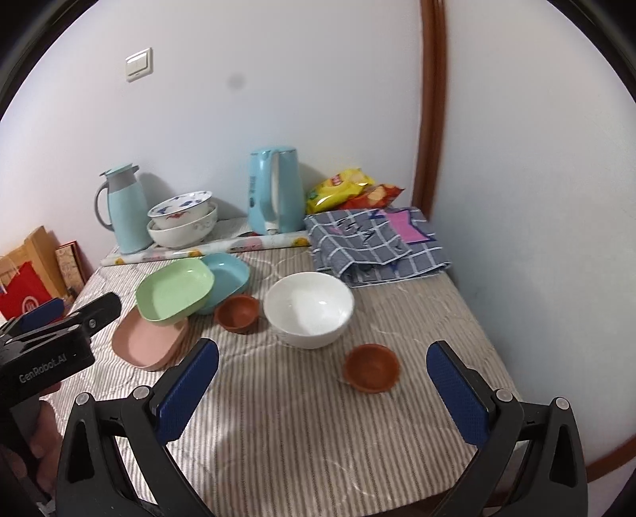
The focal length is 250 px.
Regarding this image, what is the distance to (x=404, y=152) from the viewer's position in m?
0.640

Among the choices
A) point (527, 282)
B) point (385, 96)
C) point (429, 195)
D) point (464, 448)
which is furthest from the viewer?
point (429, 195)

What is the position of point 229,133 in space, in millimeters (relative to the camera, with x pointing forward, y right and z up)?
(541, -245, 361)

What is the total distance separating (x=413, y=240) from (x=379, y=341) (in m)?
0.245

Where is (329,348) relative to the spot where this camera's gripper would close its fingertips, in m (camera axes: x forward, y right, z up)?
(0.209, 0.008, -0.075)

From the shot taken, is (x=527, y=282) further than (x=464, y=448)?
Yes

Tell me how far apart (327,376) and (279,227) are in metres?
0.356

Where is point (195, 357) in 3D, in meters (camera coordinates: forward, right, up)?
(0.087, -0.052, -0.036)

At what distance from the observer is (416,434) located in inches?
9.14

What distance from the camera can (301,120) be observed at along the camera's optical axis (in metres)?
0.554

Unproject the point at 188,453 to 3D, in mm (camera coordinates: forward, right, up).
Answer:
(199, -162, -221)

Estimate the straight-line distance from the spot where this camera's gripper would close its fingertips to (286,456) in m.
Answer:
0.198

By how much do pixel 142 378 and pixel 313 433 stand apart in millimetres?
266

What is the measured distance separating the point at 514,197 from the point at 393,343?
370mm

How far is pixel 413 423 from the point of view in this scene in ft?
0.802

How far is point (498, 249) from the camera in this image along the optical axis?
0.428 meters

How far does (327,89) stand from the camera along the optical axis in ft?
1.674

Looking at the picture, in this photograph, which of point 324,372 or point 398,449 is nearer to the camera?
point 398,449

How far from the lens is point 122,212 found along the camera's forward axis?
0.467 meters

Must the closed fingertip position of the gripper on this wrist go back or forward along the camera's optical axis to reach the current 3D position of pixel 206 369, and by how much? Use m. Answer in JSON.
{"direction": "back", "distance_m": 0.036}

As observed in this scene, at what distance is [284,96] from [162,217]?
0.424 m

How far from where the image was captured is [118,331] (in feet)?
1.008

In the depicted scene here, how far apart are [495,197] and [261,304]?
52.0 cm

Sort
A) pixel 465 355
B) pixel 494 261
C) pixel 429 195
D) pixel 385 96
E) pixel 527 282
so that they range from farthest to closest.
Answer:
pixel 429 195, pixel 385 96, pixel 494 261, pixel 527 282, pixel 465 355

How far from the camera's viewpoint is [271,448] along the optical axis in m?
0.223

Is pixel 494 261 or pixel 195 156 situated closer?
pixel 494 261

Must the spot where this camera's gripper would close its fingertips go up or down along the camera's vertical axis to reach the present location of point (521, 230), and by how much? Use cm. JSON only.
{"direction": "up", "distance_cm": 11.5}
